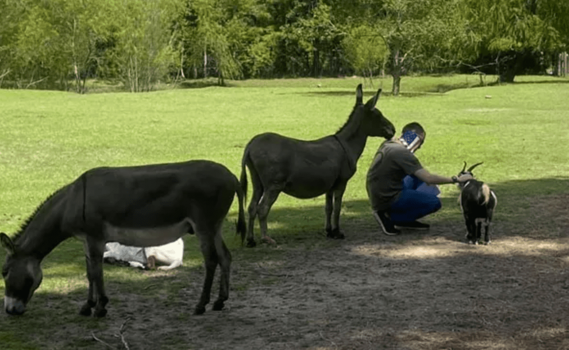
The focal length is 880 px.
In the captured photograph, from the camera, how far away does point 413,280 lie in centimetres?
858

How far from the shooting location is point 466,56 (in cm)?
5412

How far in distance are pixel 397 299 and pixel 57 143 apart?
621 inches

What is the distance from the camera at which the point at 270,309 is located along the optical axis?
24.8 ft

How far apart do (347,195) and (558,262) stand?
5.48m

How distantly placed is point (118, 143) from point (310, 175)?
12665mm

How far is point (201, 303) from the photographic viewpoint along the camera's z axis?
24.2ft

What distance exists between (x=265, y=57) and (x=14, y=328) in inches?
2545

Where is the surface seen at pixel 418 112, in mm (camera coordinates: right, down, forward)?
(4835, -2270, 31781)

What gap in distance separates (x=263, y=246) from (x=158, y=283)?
2.01m

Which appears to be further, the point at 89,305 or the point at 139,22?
the point at 139,22

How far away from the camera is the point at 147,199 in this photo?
23.4ft

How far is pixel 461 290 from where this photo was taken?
8148mm

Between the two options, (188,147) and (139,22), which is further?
(139,22)

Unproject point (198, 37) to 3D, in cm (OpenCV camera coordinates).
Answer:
(-664, -1062, 6775)

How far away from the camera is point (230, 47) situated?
71312 millimetres

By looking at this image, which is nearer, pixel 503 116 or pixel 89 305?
pixel 89 305

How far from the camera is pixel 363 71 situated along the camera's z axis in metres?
53.0

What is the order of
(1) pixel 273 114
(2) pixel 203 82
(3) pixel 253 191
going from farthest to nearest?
(2) pixel 203 82, (1) pixel 273 114, (3) pixel 253 191

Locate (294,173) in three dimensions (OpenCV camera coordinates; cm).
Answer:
(11, -2, 1011)

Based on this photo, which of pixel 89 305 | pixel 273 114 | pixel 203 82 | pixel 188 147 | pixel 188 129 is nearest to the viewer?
pixel 89 305

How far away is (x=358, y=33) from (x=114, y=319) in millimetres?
39504

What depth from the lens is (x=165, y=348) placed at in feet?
21.4
